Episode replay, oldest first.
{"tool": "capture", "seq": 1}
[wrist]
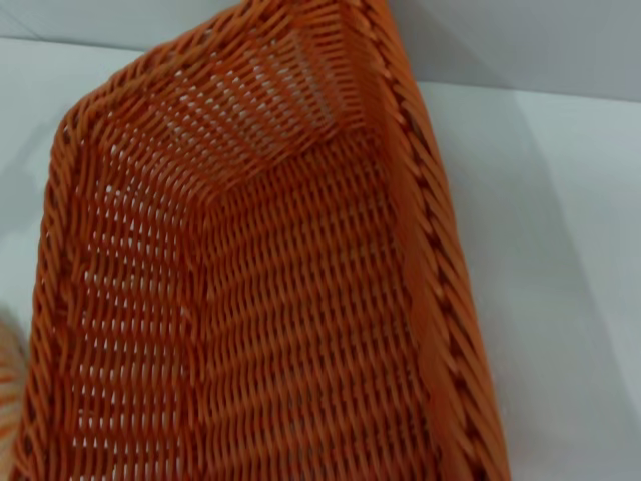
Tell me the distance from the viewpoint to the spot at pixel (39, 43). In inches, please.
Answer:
About 24.4 inches.
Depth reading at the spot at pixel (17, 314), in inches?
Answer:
About 18.4 inches.
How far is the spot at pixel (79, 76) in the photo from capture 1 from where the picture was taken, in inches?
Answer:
About 21.9 inches.
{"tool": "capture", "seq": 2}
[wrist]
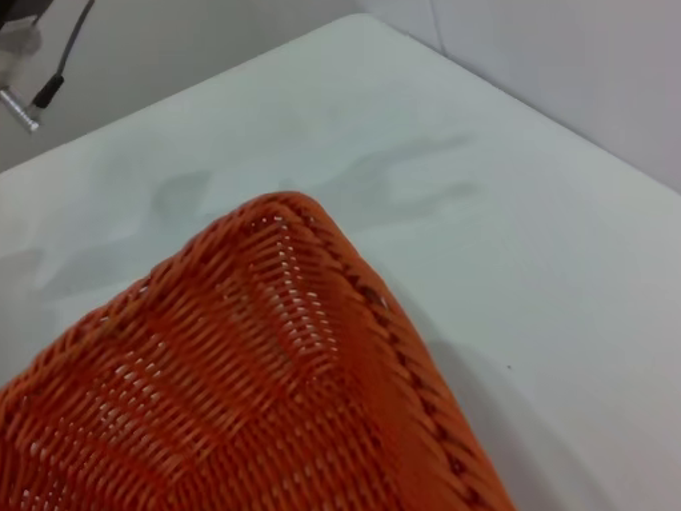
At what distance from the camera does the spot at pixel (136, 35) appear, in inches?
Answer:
About 40.8 inches.
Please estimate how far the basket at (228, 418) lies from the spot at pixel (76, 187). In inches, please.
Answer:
About 15.4 inches.
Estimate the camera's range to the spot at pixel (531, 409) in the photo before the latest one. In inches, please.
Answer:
About 10.7 inches.
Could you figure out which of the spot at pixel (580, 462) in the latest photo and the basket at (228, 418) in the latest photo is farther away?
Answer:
The basket at (228, 418) in the latest photo.
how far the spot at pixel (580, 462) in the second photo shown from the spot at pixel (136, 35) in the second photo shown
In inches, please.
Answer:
About 33.5 inches.
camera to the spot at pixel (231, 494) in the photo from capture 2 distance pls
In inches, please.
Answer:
About 16.4 inches.
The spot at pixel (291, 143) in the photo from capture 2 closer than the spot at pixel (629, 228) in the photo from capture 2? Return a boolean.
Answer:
False
